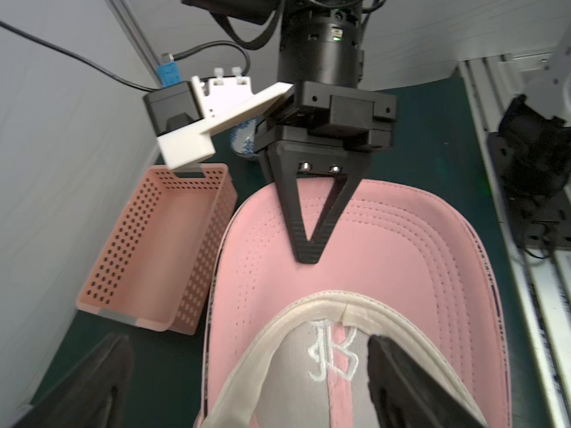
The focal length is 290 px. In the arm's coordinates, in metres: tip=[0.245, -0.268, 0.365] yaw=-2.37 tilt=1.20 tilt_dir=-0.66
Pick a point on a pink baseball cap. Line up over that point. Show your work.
Pink baseball cap: at (400, 279)
Going straight down, the gripper lands at: (307, 395)
Error right in the picture ≈ 0.068 m
Error up in the picture ≈ 0.054 m
Picture right, in the arm's axes = (cos(yaw), sin(yaw)) = (cos(-2.37), sin(-2.37)) = (-0.717, -0.697)
Picture up, in the arm's axes = (-sin(yaw), cos(yaw)) = (0.697, -0.717)
Move = error right × picture right + error up × picture up = 0.068 × (-0.717, -0.697) + 0.054 × (0.697, -0.717) = (-0.011, -0.086) m
Goal = tip + move = (0.245, -0.268) + (-0.011, -0.086) = (0.234, -0.354) m
Length of the move = √((-0.011)² + (-0.086)²) = 0.087 m
Already lined up (within 0.02 m)? 0.087 ≥ 0.02, so no
